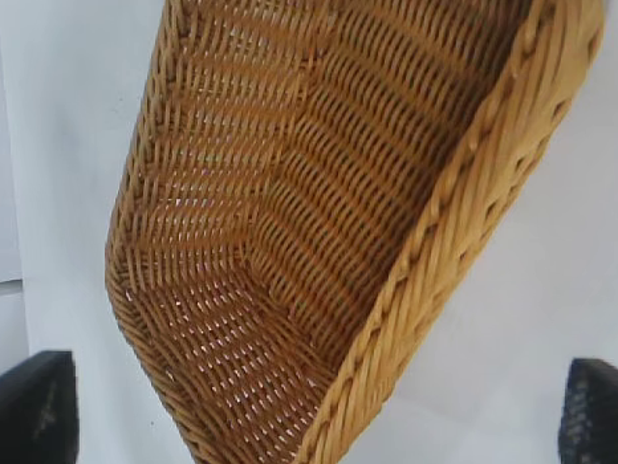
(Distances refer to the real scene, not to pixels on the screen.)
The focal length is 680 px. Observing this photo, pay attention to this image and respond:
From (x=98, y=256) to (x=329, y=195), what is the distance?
0.317m

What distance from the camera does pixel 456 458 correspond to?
0.317m

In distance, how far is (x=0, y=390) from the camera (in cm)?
10.1

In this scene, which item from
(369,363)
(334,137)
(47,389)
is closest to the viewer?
(47,389)

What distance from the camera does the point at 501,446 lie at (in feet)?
0.978

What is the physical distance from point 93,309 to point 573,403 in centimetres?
56.2

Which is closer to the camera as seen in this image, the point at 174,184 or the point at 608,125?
the point at 608,125

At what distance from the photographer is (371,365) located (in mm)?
243

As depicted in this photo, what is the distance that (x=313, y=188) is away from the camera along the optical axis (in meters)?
0.367

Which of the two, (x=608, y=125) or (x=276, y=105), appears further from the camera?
(x=276, y=105)

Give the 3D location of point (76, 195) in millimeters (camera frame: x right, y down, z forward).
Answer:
(-214, -34, 631)

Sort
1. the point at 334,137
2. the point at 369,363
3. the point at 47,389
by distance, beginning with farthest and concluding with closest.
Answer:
the point at 334,137
the point at 369,363
the point at 47,389

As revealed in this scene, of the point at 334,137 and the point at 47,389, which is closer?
the point at 47,389

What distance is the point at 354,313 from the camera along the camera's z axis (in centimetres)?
35.0

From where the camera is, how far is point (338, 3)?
341 millimetres

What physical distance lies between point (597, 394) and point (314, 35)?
0.906 ft

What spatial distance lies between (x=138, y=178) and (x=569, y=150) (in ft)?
0.686

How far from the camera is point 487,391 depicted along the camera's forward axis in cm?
30.1

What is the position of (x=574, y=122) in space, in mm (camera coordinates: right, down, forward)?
(103, -42, 262)

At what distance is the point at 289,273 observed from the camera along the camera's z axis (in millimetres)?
384

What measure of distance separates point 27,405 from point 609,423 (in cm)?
8.8

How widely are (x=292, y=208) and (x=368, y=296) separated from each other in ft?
0.232

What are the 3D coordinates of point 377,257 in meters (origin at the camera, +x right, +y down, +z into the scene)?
(0.034, 0.013, 0.337)
